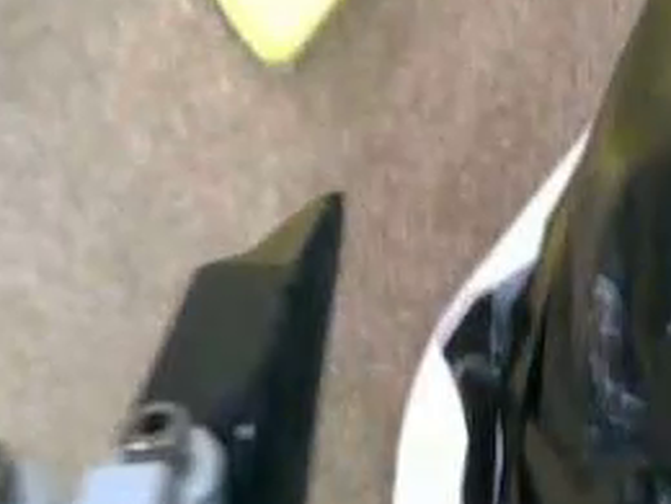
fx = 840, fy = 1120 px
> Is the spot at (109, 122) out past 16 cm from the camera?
Yes
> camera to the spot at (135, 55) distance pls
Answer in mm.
Roughly 357 mm
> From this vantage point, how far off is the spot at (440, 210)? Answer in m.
Roughly 0.382 m
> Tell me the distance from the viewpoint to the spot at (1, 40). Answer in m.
Roughly 0.345 m
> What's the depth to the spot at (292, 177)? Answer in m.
Roughly 0.365 m
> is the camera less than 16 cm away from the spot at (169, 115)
No
